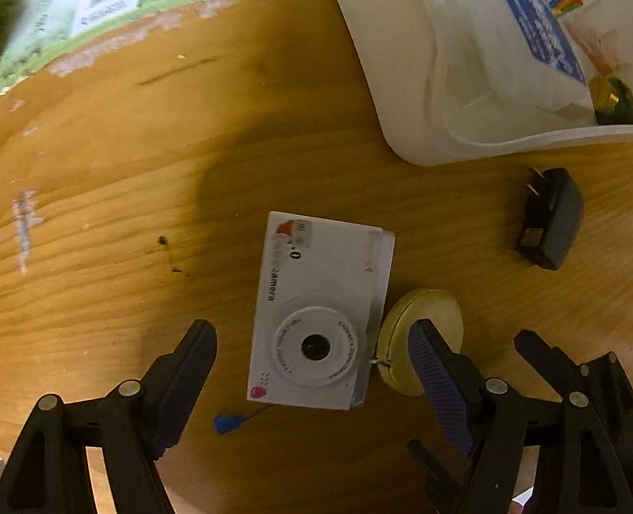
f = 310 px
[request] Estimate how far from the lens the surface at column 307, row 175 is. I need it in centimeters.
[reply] 14.7 centimeters
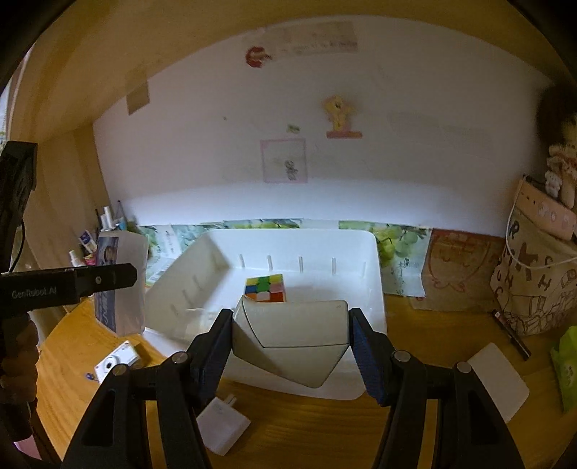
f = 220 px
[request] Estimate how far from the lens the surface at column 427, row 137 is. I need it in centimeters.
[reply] 23.5 centimeters
